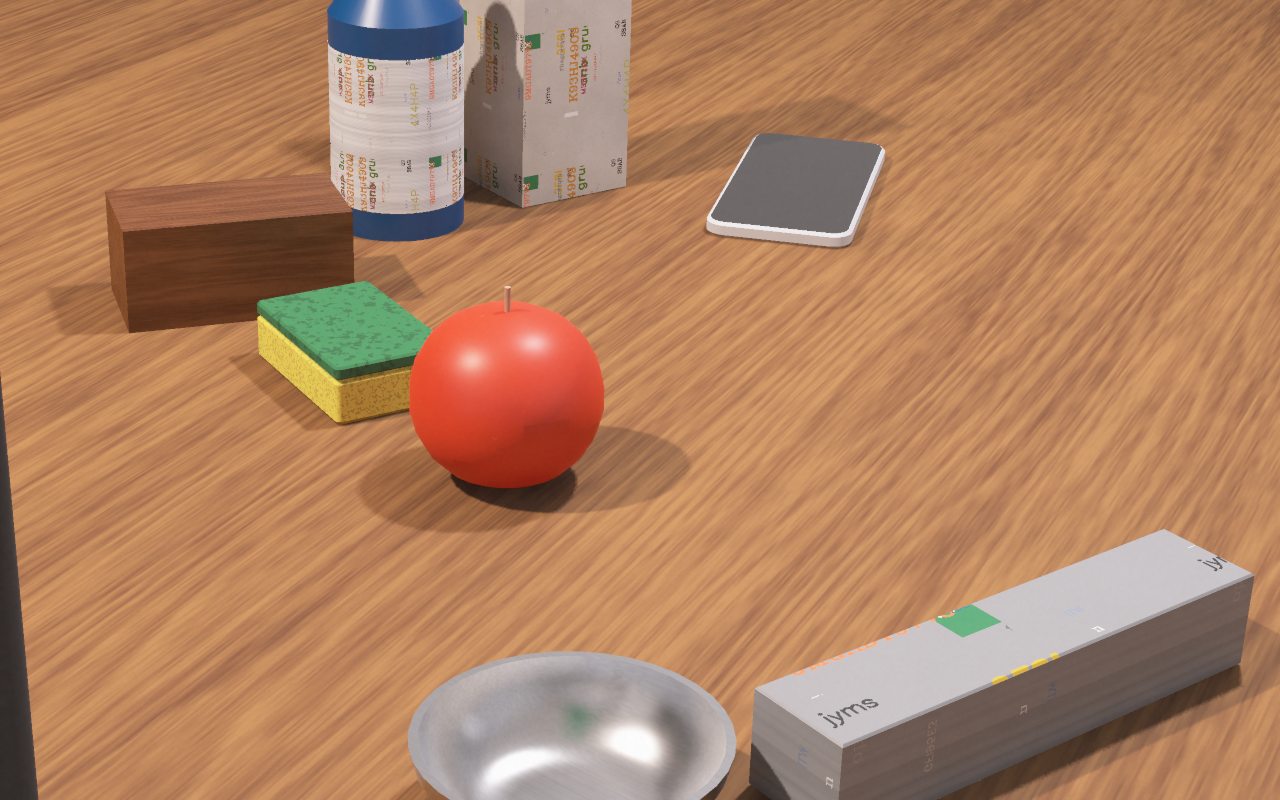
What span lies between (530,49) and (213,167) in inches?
7.92

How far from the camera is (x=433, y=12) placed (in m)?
1.146

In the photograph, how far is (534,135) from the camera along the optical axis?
1.221 m

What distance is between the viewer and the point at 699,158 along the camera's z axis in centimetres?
131.9

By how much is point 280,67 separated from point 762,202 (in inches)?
14.96

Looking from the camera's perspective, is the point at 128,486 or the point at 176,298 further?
the point at 176,298

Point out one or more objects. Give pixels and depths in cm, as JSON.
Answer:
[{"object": "phone", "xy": [798, 191], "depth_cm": 124.8}, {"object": "block", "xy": [224, 248], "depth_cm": 106.4}]

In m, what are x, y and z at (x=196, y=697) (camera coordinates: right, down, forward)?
(-0.149, 0.100, 0.785)

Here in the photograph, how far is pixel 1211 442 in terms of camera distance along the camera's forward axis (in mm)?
996

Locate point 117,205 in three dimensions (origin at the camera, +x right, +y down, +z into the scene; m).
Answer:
(-0.241, -0.090, 1.076)

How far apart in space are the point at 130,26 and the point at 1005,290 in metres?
0.667

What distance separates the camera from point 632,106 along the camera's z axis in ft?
4.607

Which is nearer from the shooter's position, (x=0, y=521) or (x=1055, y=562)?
(x=0, y=521)

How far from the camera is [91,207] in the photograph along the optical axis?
1.215 meters

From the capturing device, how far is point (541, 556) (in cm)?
88.4

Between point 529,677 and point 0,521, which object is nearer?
point 0,521

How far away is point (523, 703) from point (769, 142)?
2.058 feet

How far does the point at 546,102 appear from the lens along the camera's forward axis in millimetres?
1218
